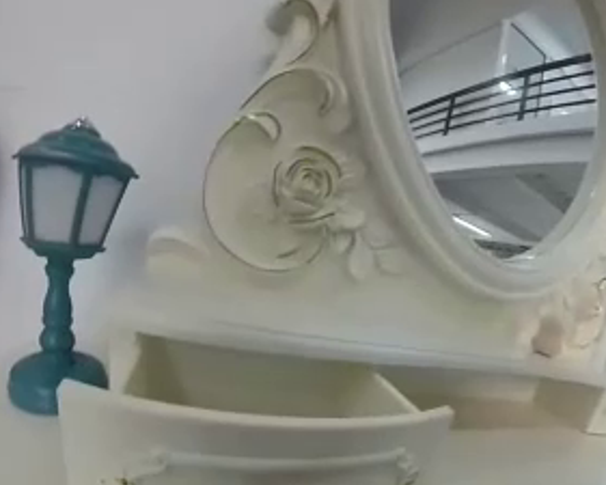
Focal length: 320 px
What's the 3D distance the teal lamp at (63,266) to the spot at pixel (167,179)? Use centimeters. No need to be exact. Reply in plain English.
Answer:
Close to 12cm.
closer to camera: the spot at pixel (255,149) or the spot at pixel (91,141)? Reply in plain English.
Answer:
The spot at pixel (91,141), I think.
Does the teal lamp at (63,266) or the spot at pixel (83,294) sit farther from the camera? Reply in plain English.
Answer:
The spot at pixel (83,294) is the more distant one.
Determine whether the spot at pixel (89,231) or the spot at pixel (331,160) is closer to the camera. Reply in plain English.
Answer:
The nearer one is the spot at pixel (89,231).
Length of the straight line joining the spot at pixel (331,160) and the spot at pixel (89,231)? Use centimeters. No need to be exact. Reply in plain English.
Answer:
I get 19cm.
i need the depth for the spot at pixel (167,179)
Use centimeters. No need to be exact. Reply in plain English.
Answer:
Around 29cm.
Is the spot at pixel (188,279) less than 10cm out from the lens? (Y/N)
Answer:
N
